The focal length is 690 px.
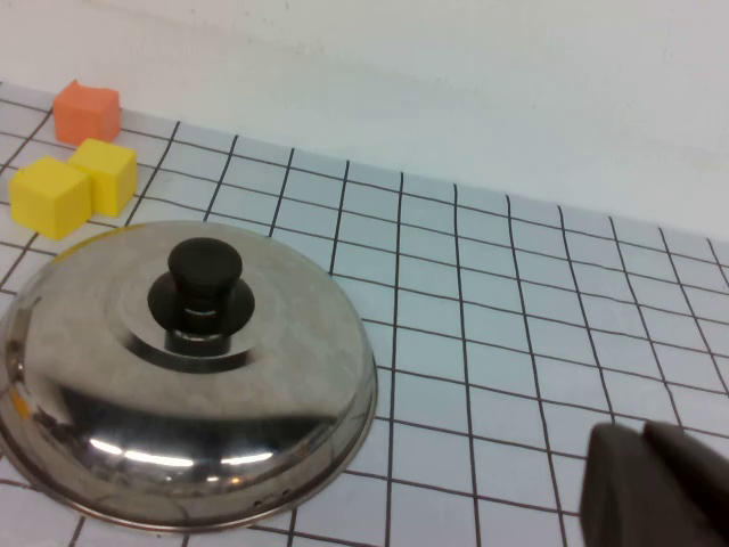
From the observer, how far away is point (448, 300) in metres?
0.511

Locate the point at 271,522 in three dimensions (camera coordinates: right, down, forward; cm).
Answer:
(-4.6, 11.9, 35.2)

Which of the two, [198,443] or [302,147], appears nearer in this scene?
[198,443]

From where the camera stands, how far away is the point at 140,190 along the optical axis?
522 mm

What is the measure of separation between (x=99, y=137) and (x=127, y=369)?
0.874 feet

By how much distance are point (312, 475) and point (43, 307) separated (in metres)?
0.168

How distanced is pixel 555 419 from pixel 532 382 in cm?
3.1

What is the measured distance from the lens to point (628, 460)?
0.099 m

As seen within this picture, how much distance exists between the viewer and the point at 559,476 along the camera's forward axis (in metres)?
0.415

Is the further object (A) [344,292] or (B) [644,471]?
(A) [344,292]

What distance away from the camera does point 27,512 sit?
33.1 centimetres

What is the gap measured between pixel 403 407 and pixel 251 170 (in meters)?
0.255

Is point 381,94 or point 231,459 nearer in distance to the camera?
point 231,459

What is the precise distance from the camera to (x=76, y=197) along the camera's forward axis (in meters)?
0.462

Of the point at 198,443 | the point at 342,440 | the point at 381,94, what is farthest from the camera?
the point at 381,94

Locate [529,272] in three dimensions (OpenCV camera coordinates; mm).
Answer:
(135, -13, 559)

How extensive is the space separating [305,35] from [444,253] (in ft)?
0.666

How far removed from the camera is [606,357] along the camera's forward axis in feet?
1.659

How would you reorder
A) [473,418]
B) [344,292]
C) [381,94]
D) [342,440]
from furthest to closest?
1. [381,94]
2. [344,292]
3. [473,418]
4. [342,440]

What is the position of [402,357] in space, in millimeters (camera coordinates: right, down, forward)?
(27, 46, 459)

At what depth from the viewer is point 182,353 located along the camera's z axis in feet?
1.159

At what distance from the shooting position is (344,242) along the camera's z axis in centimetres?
53.5

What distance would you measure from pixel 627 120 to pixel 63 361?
47.0 cm
